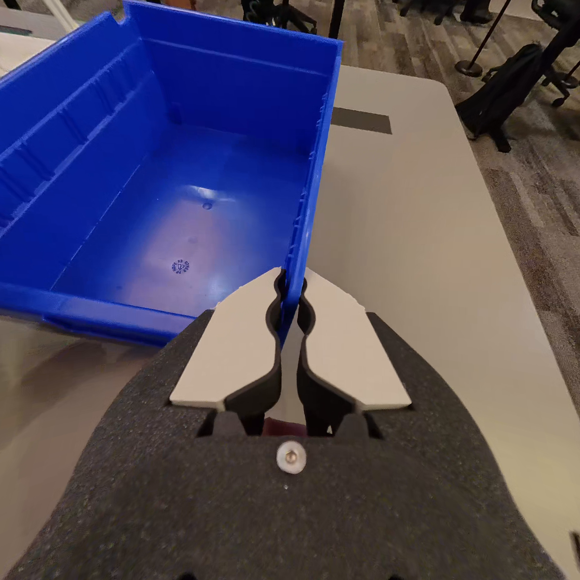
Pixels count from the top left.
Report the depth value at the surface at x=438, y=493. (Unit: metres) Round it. That's 0.04 metres.
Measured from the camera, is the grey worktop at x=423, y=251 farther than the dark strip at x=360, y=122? No.
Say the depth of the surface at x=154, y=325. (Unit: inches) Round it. 5 inches.
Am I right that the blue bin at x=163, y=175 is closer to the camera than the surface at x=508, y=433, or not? No.
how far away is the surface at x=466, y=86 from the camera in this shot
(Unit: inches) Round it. About 81 inches from the camera.
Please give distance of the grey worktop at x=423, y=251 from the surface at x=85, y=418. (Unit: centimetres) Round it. They're about 32 centimetres apart.
